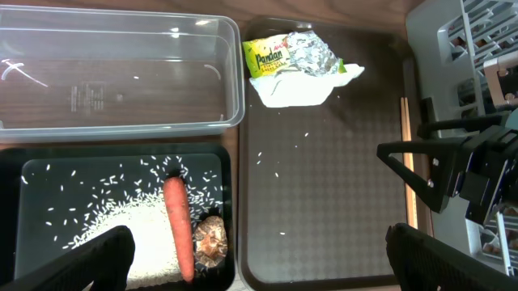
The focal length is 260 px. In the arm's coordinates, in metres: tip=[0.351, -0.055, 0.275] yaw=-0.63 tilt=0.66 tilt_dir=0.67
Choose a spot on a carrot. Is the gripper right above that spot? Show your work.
Carrot: pixel (175, 195)
Going straight down, the gripper lands at: (217, 203)
Error right in the image ≈ -0.055 m
Error up in the image ≈ 0.011 m
Image right, in the arm's axes = (cos(yaw), sin(yaw)) = (cos(-0.63), sin(-0.63)) = (0.808, -0.589)
Image up, in the arm's axes = (-sin(yaw), cos(yaw)) = (0.589, 0.808)
Move = error right · image right + error up · image up = -0.055 · (0.808, -0.589) + 0.011 · (0.589, 0.808) = (-0.038, 0.041) m
New position = tip + move = (0.351, -0.055) + (-0.038, 0.041) = (0.313, -0.014) m
Length of the move = √((-0.038)² + 0.041²) = 0.056 m
Lined up (within 0.02 m)? 0.056 ≥ 0.02, so no
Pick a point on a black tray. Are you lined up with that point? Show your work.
Black tray: pixel (99, 160)
Going straight down, the gripper lands at: (217, 203)
Error right in the image ≈ -0.155 m
Error up in the image ≈ 0.054 m
Image right, in the arm's axes = (cos(yaw), sin(yaw)) = (cos(-0.63), sin(-0.63)) = (0.808, -0.589)
Image up, in the arm's axes = (-sin(yaw), cos(yaw)) = (0.589, 0.808)
Move = error right · image right + error up · image up = -0.155 · (0.808, -0.589) + 0.054 · (0.589, 0.808) = (-0.093, 0.135) m
New position = tip + move = (0.351, -0.055) + (-0.093, 0.135) = (0.258, 0.080) m
Length of the move = √((-0.093)² + 0.135²) = 0.164 m
Lined up (within 0.02 m)? 0.164 ≥ 0.02, so no
